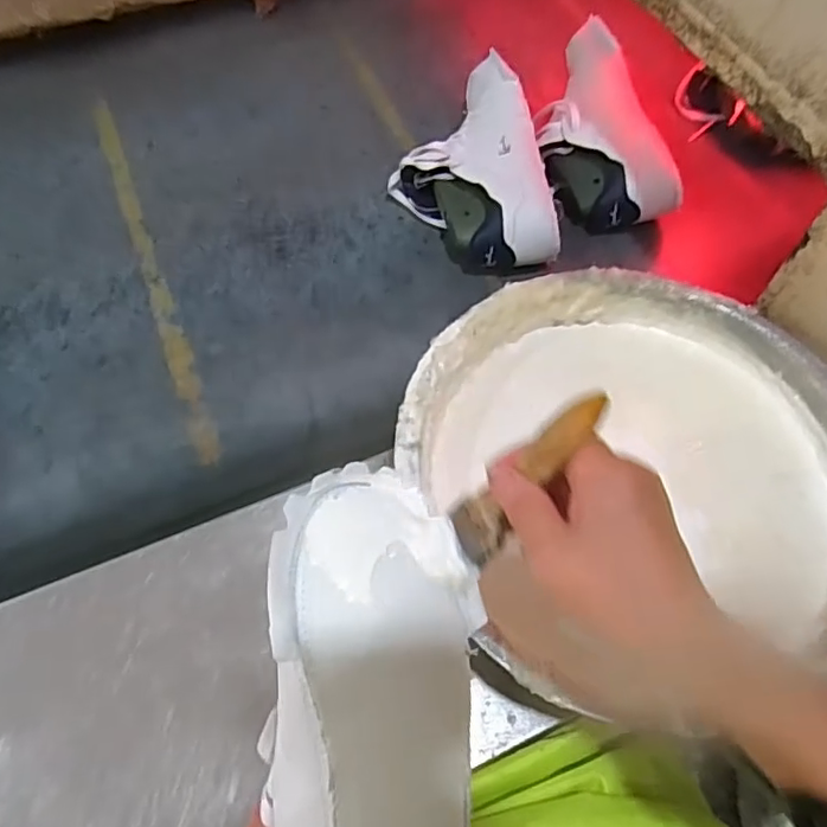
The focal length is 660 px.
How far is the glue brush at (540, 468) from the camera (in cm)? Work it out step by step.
Edge pixels: (607, 397), (460, 546)
True size across the view: about 10.2 cm
Apparent size = sqrt((607 - 460)^2 + (546 - 397)^2) = 209 px
Depth = focal length * true size / apparent size = 660 * 10.2 / 209 = 32.2 cm
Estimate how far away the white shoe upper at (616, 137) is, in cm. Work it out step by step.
Edge pixels: (585, 20), (674, 210)
True size across the view: about 23.0 cm
Apparent size = sqrt((674 - 585)^2 + (210 - 20)^2) = 210 px
Depth = focal length * true size / apparent size = 660 * 23.0 / 210 = 72.3 cm
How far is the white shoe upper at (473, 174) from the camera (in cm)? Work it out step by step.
Edge pixels: (432, 141), (551, 261)
True size across the view: about 18.2 cm
Apparent size = sqrt((551 - 432)^2 + (261 - 141)^2) = 169 px
Depth = focal length * true size / apparent size = 660 * 18.2 / 169 = 71.1 cm
